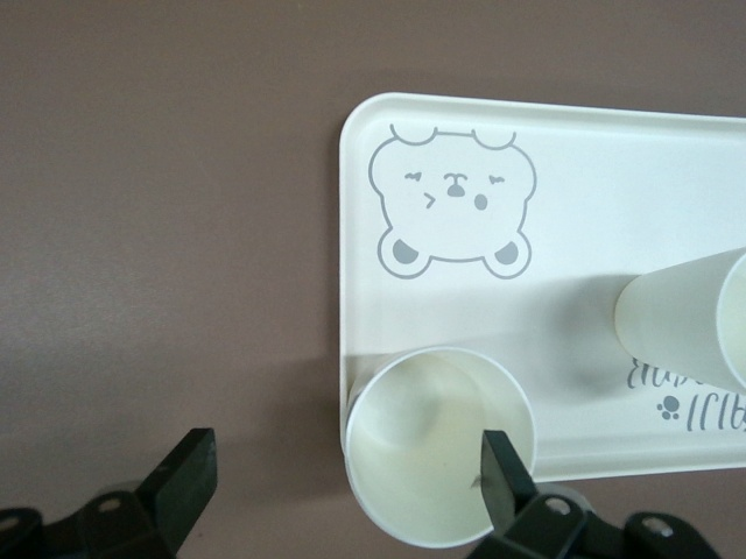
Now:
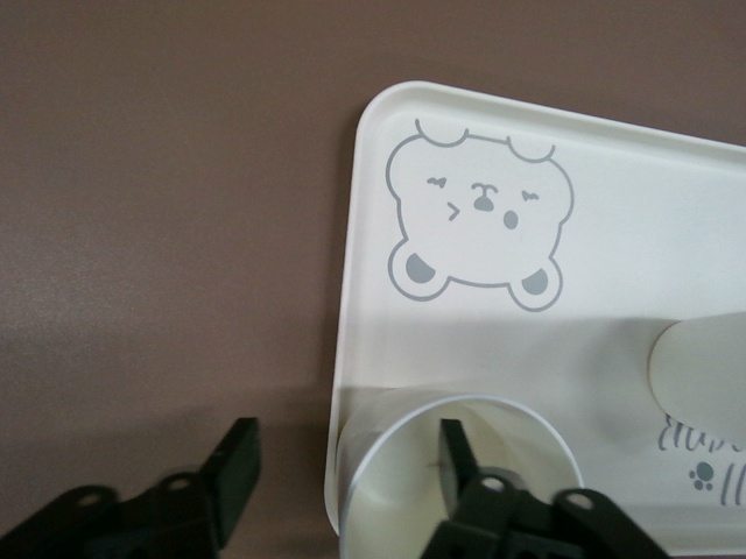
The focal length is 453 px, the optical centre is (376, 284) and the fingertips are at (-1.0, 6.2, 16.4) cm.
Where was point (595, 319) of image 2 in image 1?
[562, 280]
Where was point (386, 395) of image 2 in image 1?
[383, 359]
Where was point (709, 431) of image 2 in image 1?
[673, 369]
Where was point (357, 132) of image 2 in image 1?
[340, 142]
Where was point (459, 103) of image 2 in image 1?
[427, 106]
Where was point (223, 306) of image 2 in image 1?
[244, 298]
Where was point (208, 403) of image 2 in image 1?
[240, 377]
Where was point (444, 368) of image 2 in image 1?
[433, 333]
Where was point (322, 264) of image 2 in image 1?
[322, 256]
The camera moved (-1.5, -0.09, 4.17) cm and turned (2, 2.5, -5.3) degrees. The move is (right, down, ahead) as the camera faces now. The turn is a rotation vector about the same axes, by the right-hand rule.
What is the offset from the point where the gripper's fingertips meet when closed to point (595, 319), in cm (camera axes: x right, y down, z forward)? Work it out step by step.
Same point in image 1: (562, 280)
Lens distortion: small
Without the rotation = (562, 280) rotated by (-2, -2.5, 5.3) degrees = (538, 312)
Shift in x = 538 - 595 = -57 px
Pixels from centre = 538 - 376 = 162 px
Depth = (focal length * move right - pixels from centre * move ahead) / shift = (453 * (-1.5) - 162 * 4.17) / (-57) = (-679.5 - 675.54) / (-57) = -1355.04 / (-57) = 23.8 cm
Right of the camera = (x - centre x) * depth / focal length = (595 - 376) * 23.8 / 453 = 11.5 cm
Down from the camera = (y - centre y) * depth / focal length = (319 - 284) * 23.8 / 453 = 1.8 cm
From the fingertips = (right, down, depth) - fingertips = (11.5, 1.8, 23.8) - (-1.0, 6.2, 16.4) = (12.5, -4.4, 7.4) cm
Would closing now pinch that exact spot? no
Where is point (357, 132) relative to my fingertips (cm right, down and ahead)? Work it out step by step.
Same point in image 1: (340, 142)
Lens distortion: small
Without the rotation = (340, 142) rotated by (-2, -2.5, 5.3) degrees = (333, 155)
Shift in x = 333 - 357 = -24 px
Pixels from centre = 333 - 376 = -43 px
Depth = (focal length * move right - pixels from centre * move ahead) / shift = (453 * (-1.5) - (-43) * 4.17) / (-24) = (-679.5 - (-179.31)) / (-24) = -500.19 / (-24) = 20.8 cm
Right of the camera = (x - centre x) * depth / focal length = (357 - 376) * 20.8 / 453 = -0.9 cm
Down from the camera = (y - centre y) * depth / focal length = (132 - 284) * 20.8 / 453 = -7.0 cm
From the fingertips = (right, down, depth) - fingertips = (-0.9, -7.0, 20.8) - (-1.0, 6.2, 16.4) = (0.1, -13.2, 4.4) cm
Would closing now pinch that exact spot? no
